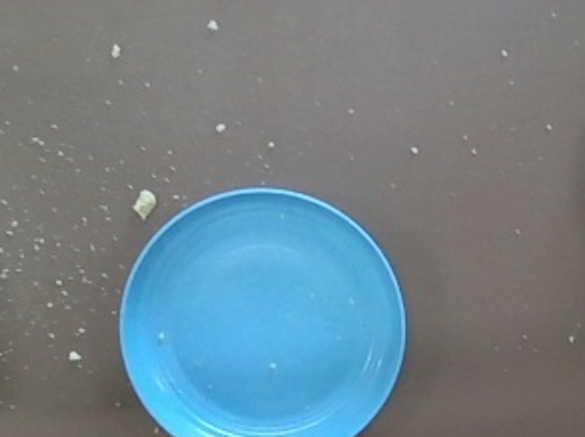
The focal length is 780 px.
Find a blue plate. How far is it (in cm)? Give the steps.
Pixel: (264, 304)
Opposite edges: (120, 329), (404, 329)
Size in the image = 404 - 120 = 284 px
Physical size ≈ 19.8 cm
Depth = focal length * physical size / size in the image = 780 * 19.8 / 284 = 54.4 cm
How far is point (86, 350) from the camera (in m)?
0.560
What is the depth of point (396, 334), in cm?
54.8
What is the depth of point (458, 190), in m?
0.556
